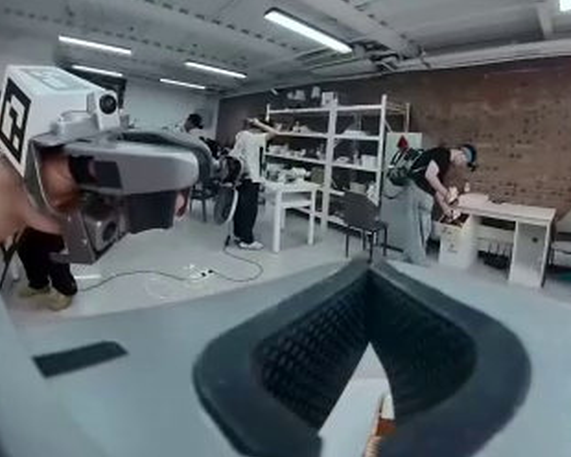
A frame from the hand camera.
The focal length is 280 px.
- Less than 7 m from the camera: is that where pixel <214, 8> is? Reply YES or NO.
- YES
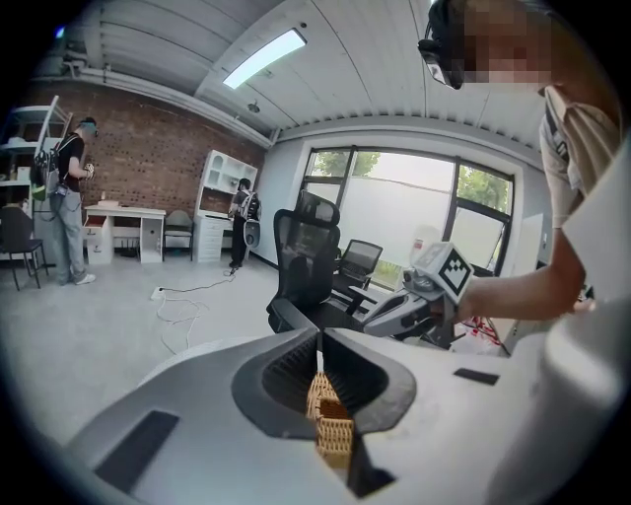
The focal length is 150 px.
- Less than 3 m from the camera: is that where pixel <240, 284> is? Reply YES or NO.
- YES
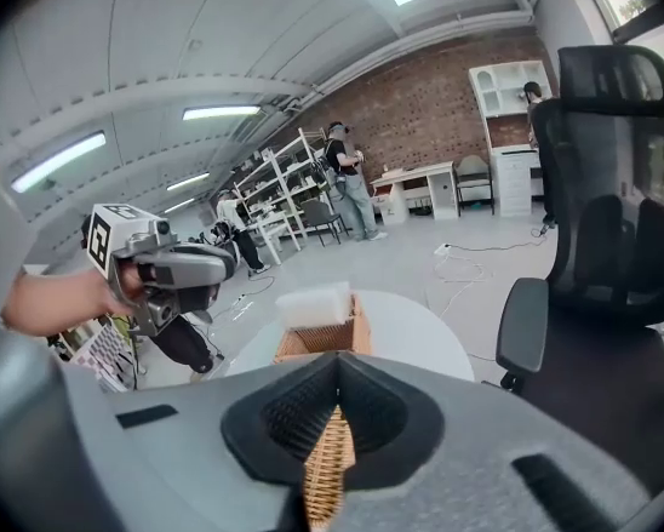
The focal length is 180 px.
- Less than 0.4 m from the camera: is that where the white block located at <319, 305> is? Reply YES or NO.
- YES
